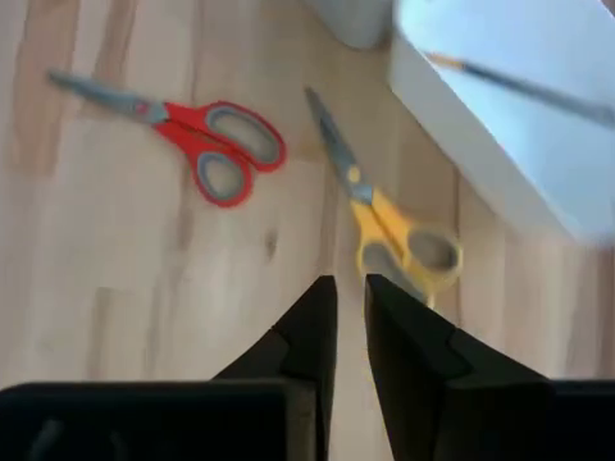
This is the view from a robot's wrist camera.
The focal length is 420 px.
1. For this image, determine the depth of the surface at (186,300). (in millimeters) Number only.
316
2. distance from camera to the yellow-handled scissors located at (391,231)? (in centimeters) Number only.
30.9
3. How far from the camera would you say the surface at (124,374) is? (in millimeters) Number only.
312
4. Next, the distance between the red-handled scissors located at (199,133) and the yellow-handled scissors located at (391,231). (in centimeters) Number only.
16.4
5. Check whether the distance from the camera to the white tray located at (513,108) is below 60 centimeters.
Yep
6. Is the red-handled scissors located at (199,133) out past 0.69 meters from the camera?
Nope
